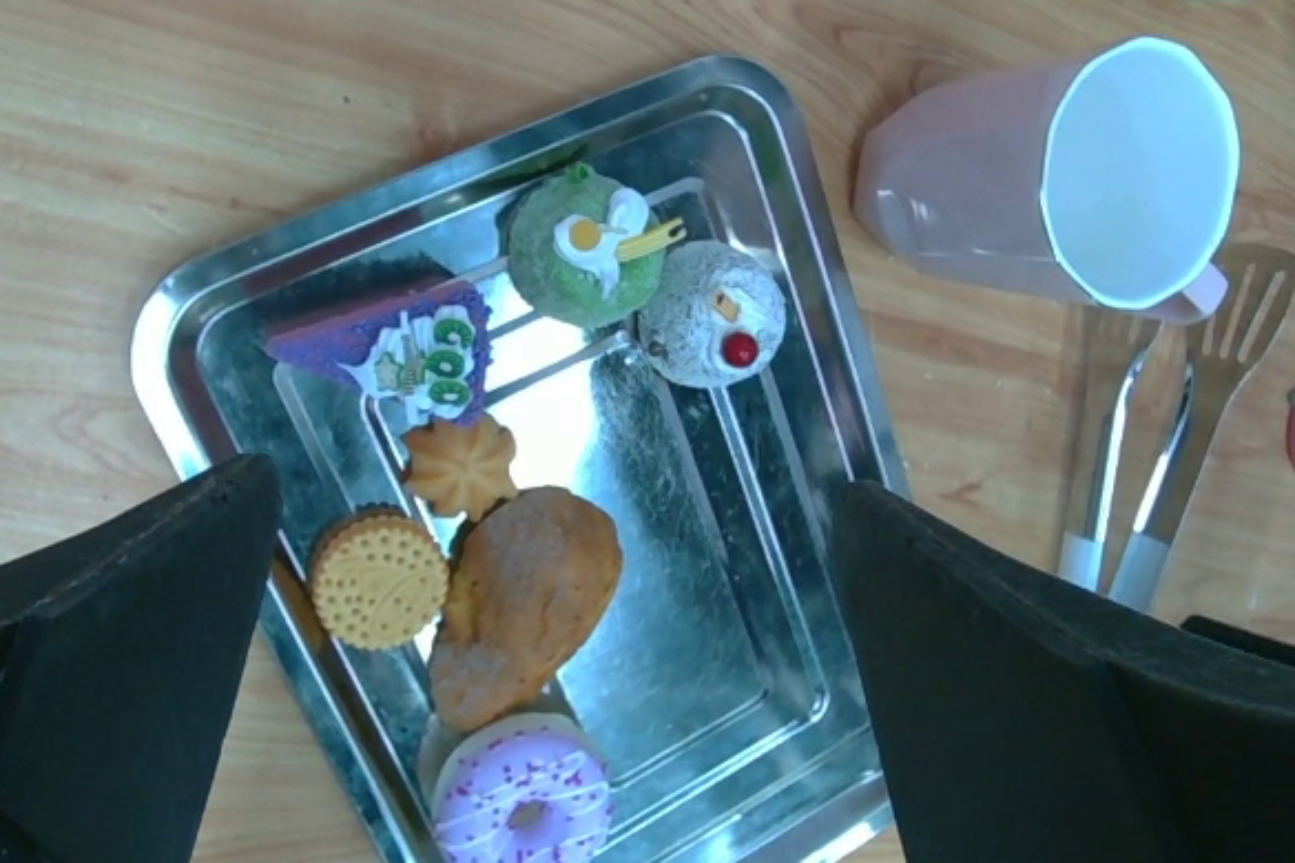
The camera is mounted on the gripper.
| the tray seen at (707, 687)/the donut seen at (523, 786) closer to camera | The donut. |
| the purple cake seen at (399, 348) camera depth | 30.2 cm. |
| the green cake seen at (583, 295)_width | 5.5 cm. |
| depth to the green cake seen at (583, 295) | 32.8 cm. |
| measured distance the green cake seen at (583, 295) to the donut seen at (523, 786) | 18.1 cm. |
